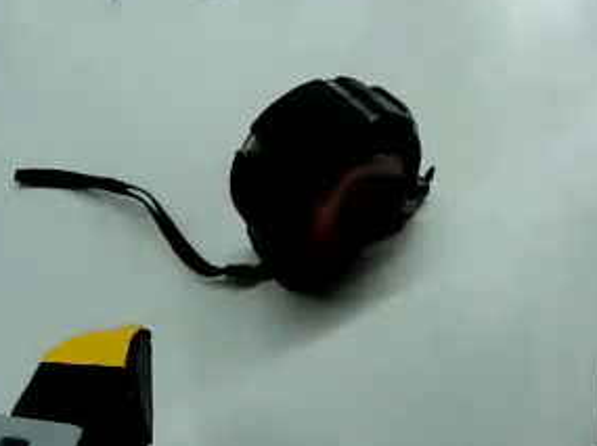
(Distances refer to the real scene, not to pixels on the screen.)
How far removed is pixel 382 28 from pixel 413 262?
0.283 meters

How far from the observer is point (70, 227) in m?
0.240

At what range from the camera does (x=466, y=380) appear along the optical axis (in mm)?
185

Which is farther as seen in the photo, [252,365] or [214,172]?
[214,172]

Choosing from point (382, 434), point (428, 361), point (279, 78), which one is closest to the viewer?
point (382, 434)

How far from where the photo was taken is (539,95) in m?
0.332

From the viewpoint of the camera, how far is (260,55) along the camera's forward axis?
0.366 m

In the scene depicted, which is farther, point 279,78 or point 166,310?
point 279,78

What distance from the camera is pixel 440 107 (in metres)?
0.318

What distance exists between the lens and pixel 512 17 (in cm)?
44.8

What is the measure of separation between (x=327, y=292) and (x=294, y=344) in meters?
0.033

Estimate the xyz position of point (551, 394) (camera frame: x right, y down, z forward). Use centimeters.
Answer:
(11.1, 8.8, 17.4)

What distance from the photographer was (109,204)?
251 millimetres

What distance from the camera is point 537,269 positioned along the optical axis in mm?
219

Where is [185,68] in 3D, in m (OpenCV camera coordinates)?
(-0.100, -0.125, 0.353)

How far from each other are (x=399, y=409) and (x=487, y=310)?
0.227 feet

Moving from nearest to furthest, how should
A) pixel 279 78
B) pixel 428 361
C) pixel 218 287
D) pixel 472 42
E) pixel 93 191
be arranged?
pixel 428 361
pixel 218 287
pixel 93 191
pixel 279 78
pixel 472 42

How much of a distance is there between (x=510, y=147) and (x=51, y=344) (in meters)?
0.312

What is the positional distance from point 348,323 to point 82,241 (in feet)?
0.498

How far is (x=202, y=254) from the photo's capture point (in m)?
0.233

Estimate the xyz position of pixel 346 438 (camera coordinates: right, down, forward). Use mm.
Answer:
(15, 92, 171)

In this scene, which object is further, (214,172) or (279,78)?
(279,78)

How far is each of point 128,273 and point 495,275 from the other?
192 mm
